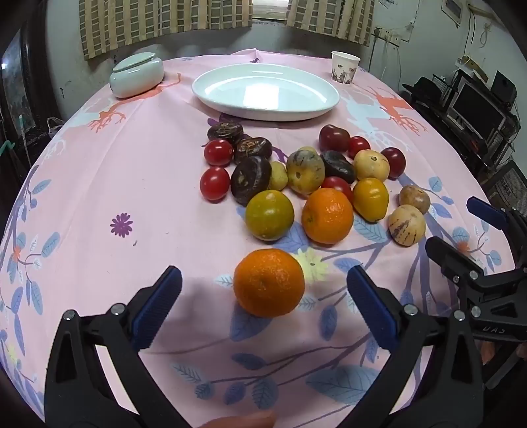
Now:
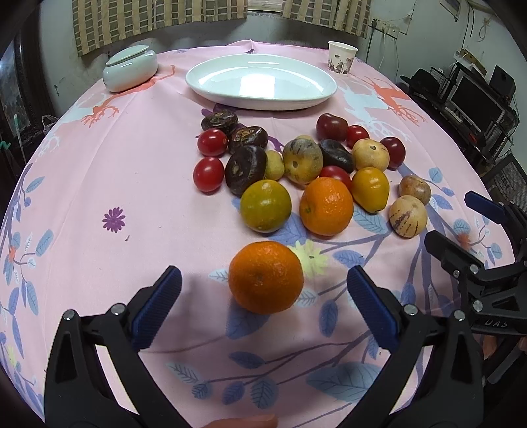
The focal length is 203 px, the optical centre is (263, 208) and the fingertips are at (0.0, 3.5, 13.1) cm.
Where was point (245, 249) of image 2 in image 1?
[250, 256]
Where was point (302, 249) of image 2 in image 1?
[304, 256]
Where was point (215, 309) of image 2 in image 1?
[219, 313]
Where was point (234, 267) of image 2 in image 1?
[239, 272]
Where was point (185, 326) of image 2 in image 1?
[189, 328]
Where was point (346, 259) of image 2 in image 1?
[346, 267]
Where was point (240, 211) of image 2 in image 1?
[245, 219]
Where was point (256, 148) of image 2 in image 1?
[261, 159]
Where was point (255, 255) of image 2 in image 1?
[259, 262]
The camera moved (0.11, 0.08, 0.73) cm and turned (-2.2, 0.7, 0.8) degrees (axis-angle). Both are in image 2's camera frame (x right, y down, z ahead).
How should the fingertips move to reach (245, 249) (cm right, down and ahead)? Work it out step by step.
In image 1: (250, 256)
Lens distortion: small
Corrected for the turn = (250, 256) rotated by (2.2, -0.7, -0.8) degrees = (248, 248)
Shift in x = 248 - 245 = 3 px, too small to triangulate
Depth: about 11.7 cm
Right of the camera = (x - centre x) * depth / focal length = (245 - 263) * 11.7 / 203 = -1.0 cm
Down from the camera = (y - centre y) * depth / focal length = (249 - 208) * 11.7 / 203 = 2.4 cm
From the fingertips = (right, down, depth) - fingertips = (-1.0, 2.4, 11.7) - (0.0, 3.5, 13.1) = (-1.0, -1.1, -1.4) cm
If I closed now, would that point be between the fingertips? maybe
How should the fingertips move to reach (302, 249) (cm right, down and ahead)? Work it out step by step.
In image 1: (304, 256)
Lens distortion: small
Corrected for the turn = (304, 256) rotated by (2.2, -0.7, -0.8) degrees = (302, 247)
Shift in y = 247 - 249 = -2 px, too small to triangulate
Depth: about 15.4 cm
Right of the camera: about 3.1 cm
Down from the camera: about 3.2 cm
From the fingertips = (right, down, depth) - fingertips = (3.1, 3.2, 15.4) - (0.0, 3.5, 13.1) = (3.1, -0.3, 2.3) cm
If I closed now, would that point be between the fingertips? no
